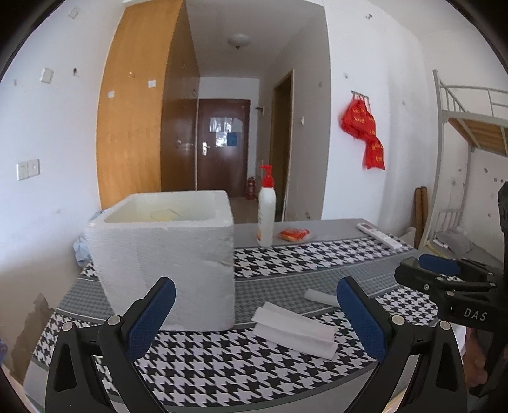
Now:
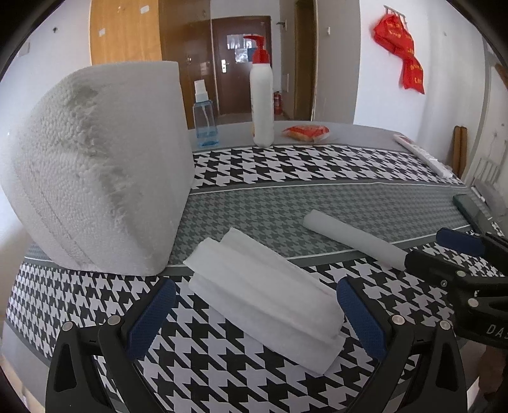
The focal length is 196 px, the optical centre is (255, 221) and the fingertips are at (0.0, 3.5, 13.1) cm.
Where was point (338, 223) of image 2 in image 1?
[323, 294]
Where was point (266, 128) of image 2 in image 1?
[269, 235]
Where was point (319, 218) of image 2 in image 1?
[312, 292]
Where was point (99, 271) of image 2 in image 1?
[177, 330]
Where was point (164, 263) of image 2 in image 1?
[233, 322]
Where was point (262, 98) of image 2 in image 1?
[269, 214]
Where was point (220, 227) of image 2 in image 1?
[258, 302]
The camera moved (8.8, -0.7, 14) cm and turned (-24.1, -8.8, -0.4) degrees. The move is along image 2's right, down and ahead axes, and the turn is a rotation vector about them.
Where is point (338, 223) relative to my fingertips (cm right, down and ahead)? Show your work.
In image 1: (323, 294)
Lens distortion: too large to triangulate
Depth by eye ≈ 17.3 cm
Right of the camera ≈ 7.8 cm
Down from the camera ≈ 0.2 cm
Offset = (right, down, depth) − fingertips = (7.8, 0.2, 17.3) − (0.0, 3.5, 13.1) = (7.8, -3.3, 4.2) cm
Would closing now pinch that exact spot? no
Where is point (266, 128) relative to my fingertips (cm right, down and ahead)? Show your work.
In image 1: (269, 235)
Lens distortion: small
With the camera's turn undone = (269, 235) rotated by (24.1, 8.8, 0.4) degrees = (302, 149)
Parallax in x = 302 − 266 = 36 px
Pixels from centre = 302 − 255 = 47 px
Depth = (focal length × move right − pixels from centre × move ahead) ÷ parallax = (196 × 8.8 − 47 × 14) ÷ 36 = (1724.8 − 658) ÷ 36 = 1066.8 ÷ 36 = 29.6 cm
Right of the camera ≈ 1.7 cm
Down from the camera ≈ -15.2 cm
Offset = (right, down, depth) − fingertips = (1.7, -15.2, 29.6) − (0.0, 3.5, 13.1) = (1.7, -18.7, 16.5) cm
Would closing now pinch that exact spot? no
